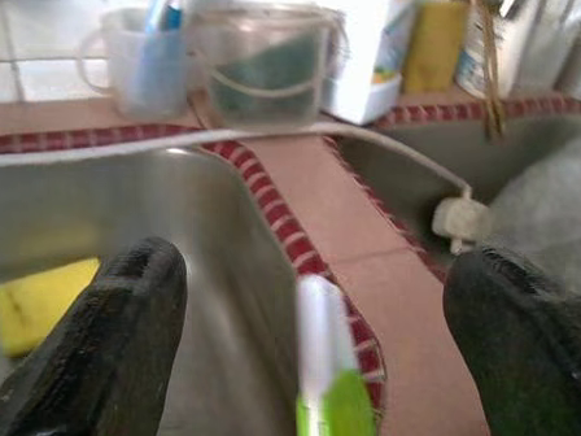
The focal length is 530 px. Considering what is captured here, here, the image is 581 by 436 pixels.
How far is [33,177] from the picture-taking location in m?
0.413

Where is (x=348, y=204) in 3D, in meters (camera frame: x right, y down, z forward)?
(0.043, -0.010, 0.386)

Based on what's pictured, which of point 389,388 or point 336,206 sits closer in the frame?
point 389,388

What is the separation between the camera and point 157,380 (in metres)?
0.082

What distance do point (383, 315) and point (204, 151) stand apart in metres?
0.223

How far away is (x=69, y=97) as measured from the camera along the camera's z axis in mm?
474

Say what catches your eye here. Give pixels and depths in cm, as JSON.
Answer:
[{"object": "green-and-white toothbrush", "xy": [319, 422], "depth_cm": 11.1}]

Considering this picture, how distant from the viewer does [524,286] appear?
0.080 m

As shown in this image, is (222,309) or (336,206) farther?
(222,309)

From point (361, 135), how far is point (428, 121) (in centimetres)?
10.1

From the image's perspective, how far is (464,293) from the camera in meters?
0.095

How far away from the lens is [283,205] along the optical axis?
0.376m

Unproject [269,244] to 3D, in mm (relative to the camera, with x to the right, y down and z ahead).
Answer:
(-15, 19, 370)

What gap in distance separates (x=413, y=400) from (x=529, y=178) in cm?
40.9

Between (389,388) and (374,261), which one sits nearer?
(389,388)

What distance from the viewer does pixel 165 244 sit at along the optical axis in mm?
99

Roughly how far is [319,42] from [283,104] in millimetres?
61

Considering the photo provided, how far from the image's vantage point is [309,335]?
11.5 centimetres
